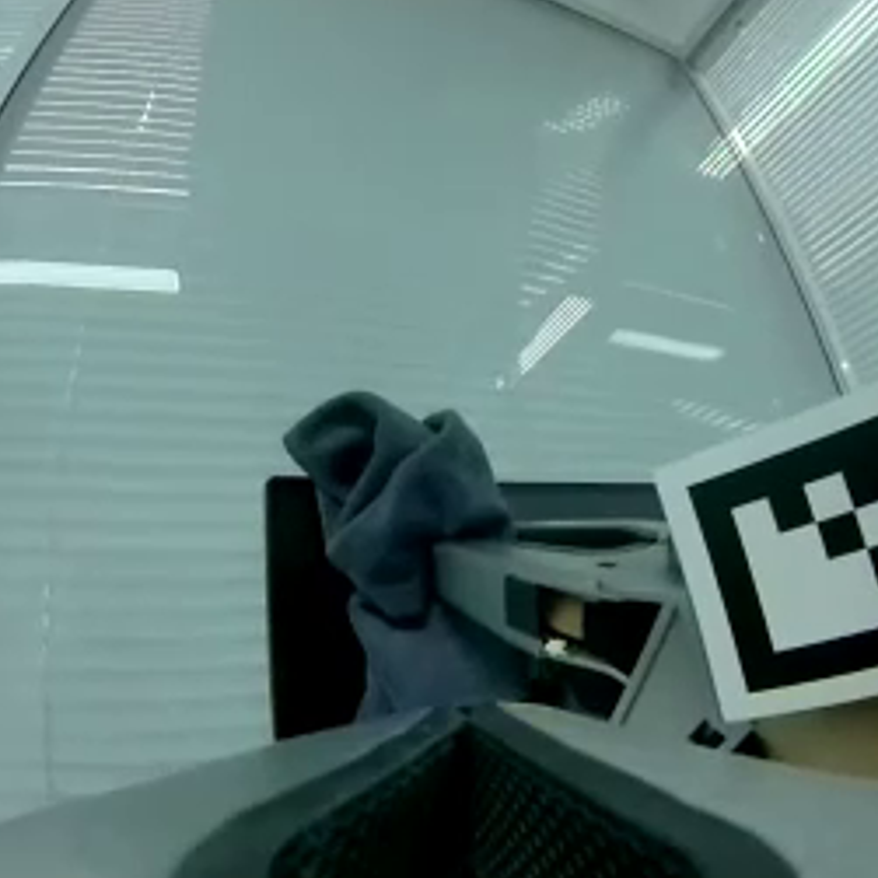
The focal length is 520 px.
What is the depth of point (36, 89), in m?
0.470
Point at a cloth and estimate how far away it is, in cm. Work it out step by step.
Position in the image: (404, 487)
Opposite edges: (342, 570), (510, 522)
Span in pixels = sqrt((510 - 342)**2 + (570 - 522)**2) = 175 px
Physical span ~ 7.5 cm
Depth = focal length * physical span / span in pixels = 520 * 7.5 / 175 = 22.3 cm
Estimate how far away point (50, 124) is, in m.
0.465
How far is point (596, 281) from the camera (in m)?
0.690
